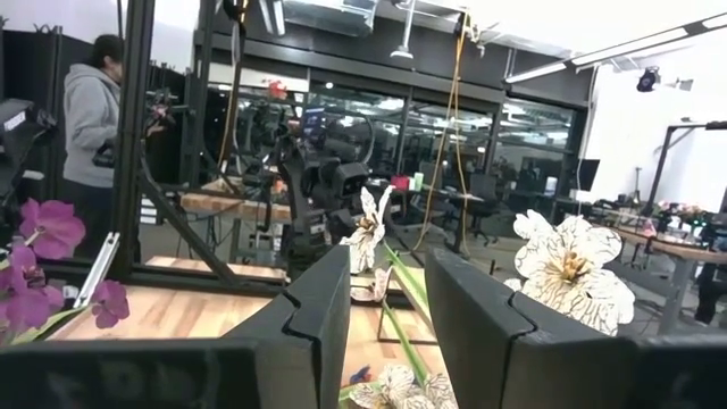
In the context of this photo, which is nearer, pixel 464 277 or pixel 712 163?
pixel 464 277

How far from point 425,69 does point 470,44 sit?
0.723m

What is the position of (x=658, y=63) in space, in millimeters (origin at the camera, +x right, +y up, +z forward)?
(3926, 1824, 4827)

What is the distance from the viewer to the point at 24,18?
3.121 metres

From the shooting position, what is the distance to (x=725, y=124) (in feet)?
10.080

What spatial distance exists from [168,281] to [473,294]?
0.824 m

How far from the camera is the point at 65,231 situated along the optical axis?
0.705 feet

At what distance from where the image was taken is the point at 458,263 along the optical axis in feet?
0.295

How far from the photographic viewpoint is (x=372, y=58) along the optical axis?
4.906 metres

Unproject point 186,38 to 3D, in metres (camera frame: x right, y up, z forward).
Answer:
(-2.026, 1.886, 4.239)

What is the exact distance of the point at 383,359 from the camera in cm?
62.5

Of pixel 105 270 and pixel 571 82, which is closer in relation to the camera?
pixel 105 270

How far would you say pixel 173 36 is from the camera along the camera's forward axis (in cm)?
413.2

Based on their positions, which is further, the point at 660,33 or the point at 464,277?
the point at 660,33

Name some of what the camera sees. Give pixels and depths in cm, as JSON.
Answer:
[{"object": "person", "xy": [97, 114], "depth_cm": 169.8}]

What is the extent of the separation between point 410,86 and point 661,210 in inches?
123.89

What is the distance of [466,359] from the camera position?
7.6cm

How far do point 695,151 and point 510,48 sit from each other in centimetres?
254.6
